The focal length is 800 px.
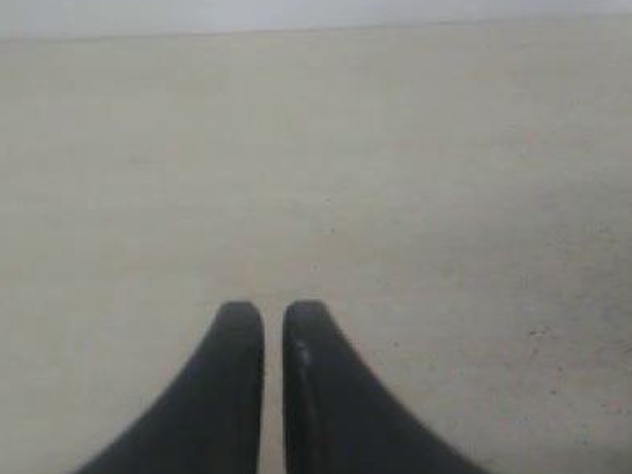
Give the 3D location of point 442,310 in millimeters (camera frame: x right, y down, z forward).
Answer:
(59, 34, 384)

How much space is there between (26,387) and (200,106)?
25.4 cm

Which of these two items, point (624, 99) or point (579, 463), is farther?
point (624, 99)

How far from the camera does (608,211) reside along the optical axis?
0.448 m

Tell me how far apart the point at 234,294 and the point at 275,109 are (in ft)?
0.609

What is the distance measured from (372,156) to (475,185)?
0.214 feet

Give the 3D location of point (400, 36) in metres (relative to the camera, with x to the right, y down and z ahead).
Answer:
(0.068, -0.161, 0.634)

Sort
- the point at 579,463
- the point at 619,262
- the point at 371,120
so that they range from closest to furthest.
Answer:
1. the point at 579,463
2. the point at 619,262
3. the point at 371,120

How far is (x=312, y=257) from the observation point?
415 millimetres

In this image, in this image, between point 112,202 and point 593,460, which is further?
point 112,202

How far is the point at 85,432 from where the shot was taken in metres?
0.328

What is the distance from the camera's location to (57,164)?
0.484 m

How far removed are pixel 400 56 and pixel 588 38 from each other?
15.0 centimetres

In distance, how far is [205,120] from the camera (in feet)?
1.727

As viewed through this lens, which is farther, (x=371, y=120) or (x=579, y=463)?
(x=371, y=120)

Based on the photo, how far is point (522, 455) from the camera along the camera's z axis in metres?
0.322

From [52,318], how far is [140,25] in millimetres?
320

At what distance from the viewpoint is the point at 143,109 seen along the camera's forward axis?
53.8cm

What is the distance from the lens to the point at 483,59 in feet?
1.962

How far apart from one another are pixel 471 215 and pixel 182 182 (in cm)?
16.7

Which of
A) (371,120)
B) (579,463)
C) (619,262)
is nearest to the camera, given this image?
(579,463)

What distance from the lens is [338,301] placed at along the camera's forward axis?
0.389 m

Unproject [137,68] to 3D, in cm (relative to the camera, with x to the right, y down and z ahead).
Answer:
(-13.4, -12.6, 58.8)
